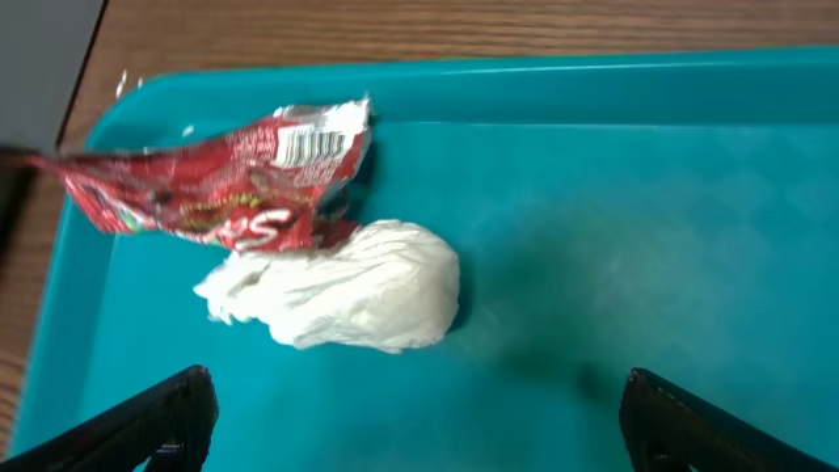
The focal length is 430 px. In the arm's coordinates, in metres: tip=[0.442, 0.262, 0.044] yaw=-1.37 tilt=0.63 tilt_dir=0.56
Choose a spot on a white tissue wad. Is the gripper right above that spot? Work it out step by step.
White tissue wad: at (359, 294)
Going straight down, the gripper lands at: (452, 362)
Offset right in the picture ≈ -0.018 m
Offset up in the picture ≈ 0.021 m
Picture right, in the arm's axes = (cos(yaw), sin(yaw)) = (cos(-1.37), sin(-1.37)) = (0.199, -0.980)
Picture up, in the arm's axes = (-sin(yaw), cos(yaw)) = (0.980, 0.199)
Move = offset right · picture right + offset up · picture up = -0.018 · (0.199, -0.980) + 0.021 · (0.980, 0.199) = (0.017, 0.022) m
Goal = tip + move = (0.442, 0.262) + (0.017, 0.022) = (0.459, 0.284) m
Distance to move = √(0.017² + 0.022²) = 0.028 m
Lined up (within 0.02 m)? 0.028 ≥ 0.02, so no
